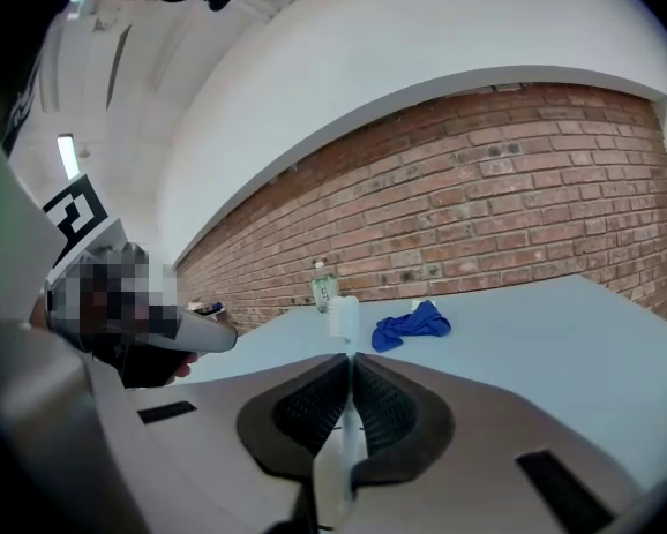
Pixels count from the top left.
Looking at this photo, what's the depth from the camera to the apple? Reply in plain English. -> I can't spot any apple.
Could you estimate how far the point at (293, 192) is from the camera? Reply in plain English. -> 82.1 cm.
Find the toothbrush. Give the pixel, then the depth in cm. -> (342, 315), 10.4 cm
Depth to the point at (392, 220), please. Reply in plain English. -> Its depth is about 60.2 cm.
